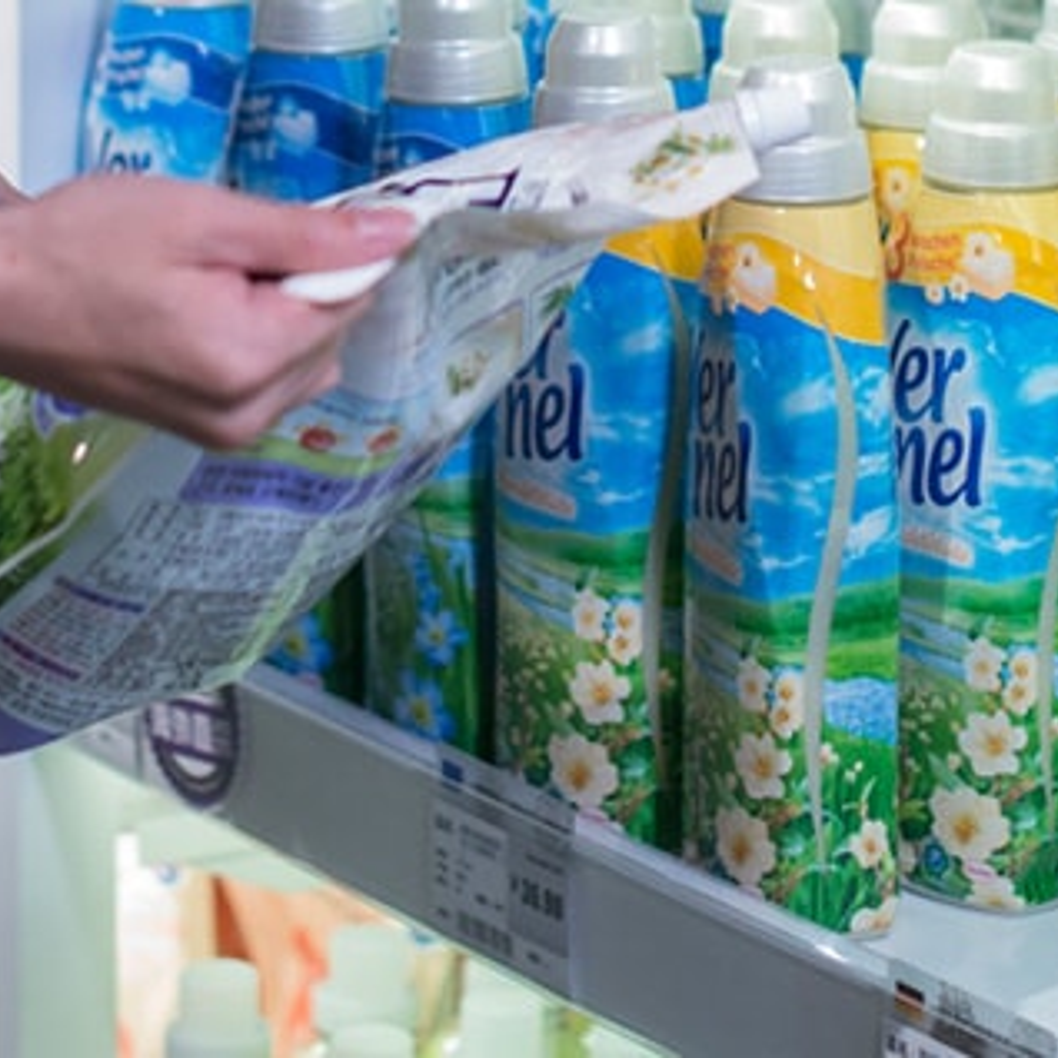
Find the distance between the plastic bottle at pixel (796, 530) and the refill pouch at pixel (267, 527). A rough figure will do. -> 0.3 m
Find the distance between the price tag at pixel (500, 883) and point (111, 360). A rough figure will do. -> 0.5 m
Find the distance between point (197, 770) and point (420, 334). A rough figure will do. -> 0.6 m
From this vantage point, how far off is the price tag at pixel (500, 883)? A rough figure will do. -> 1.8 m
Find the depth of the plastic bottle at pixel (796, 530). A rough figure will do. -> 1.7 m
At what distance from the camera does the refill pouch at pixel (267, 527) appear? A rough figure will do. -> 1.5 m
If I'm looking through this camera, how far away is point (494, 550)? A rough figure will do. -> 1.8 m
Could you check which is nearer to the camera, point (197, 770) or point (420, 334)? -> point (420, 334)
